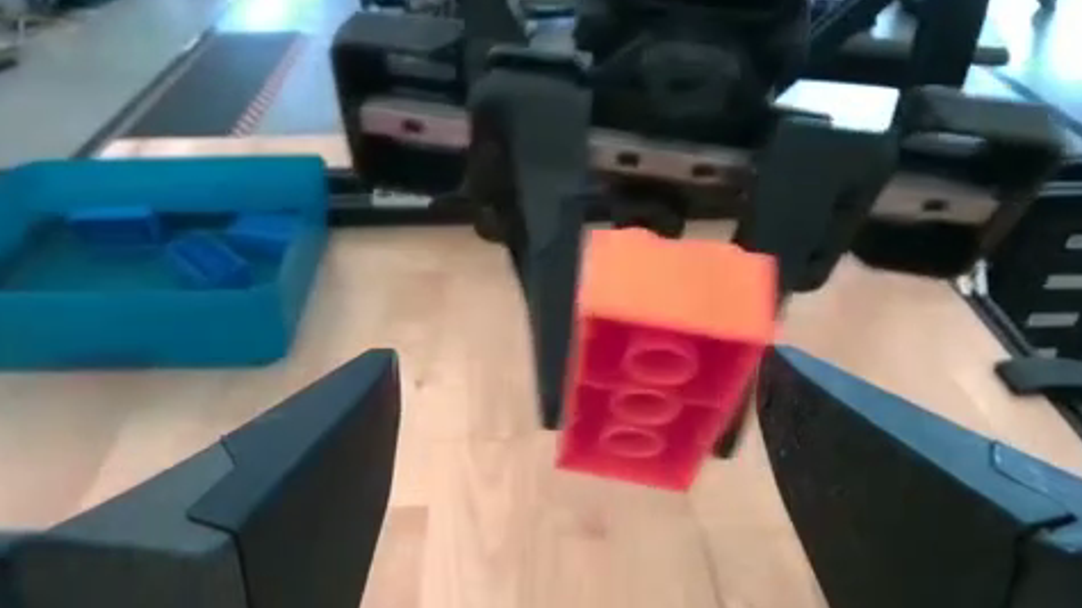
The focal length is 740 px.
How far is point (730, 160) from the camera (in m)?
0.194
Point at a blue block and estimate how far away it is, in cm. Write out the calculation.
Position in the image: (119, 226)
Edges: (69, 226), (160, 226)
Size in the image = 160 - 69 = 91 px
Real size ≈ 7.5 cm
Distance from the camera = focal length × real size / size in the image = 740 × 7.5 / 91 = 61.0 cm
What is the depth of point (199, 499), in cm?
6.5
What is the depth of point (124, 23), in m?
3.875
